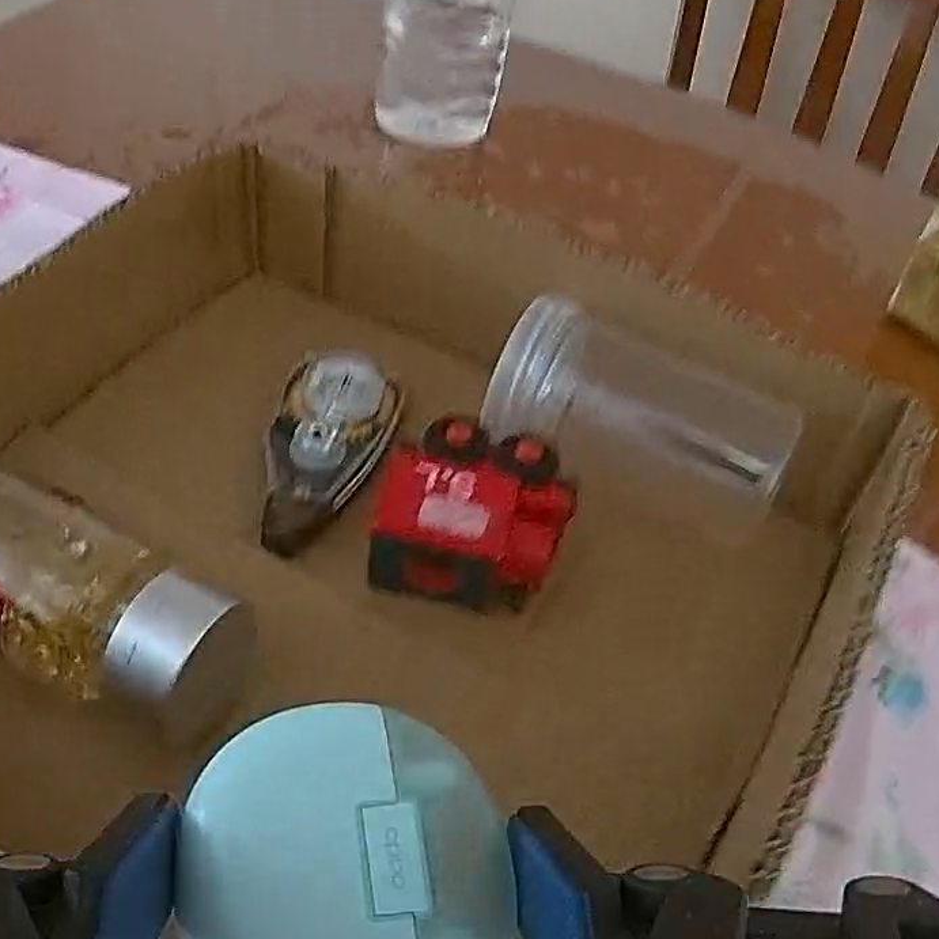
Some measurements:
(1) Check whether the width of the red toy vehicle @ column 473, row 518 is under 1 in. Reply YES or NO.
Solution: NO
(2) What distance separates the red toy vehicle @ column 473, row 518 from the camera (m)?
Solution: Close to 0.265 m.
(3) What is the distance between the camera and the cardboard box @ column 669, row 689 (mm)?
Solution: That's 267 mm.
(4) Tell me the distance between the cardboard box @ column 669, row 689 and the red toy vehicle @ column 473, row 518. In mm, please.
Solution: roughly 72 mm
